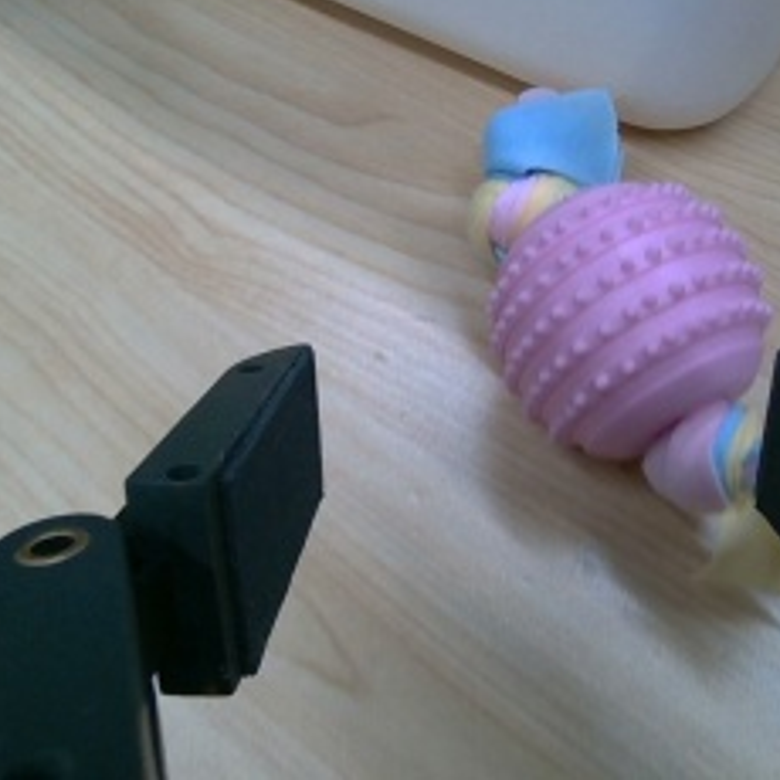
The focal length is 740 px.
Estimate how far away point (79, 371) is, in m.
0.18
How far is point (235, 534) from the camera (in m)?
0.07
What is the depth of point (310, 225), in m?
0.21
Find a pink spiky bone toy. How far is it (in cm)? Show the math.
Pixel: (629, 306)
Endpoints: (492, 326), (762, 276)
Span in the image = √((762 - 492)² + (326 - 276)²) = 275 px
Real span ≈ 5.2 cm
Distance = focal length · real span / span in the image = 740 · 5.2 / 275 = 14.0 cm
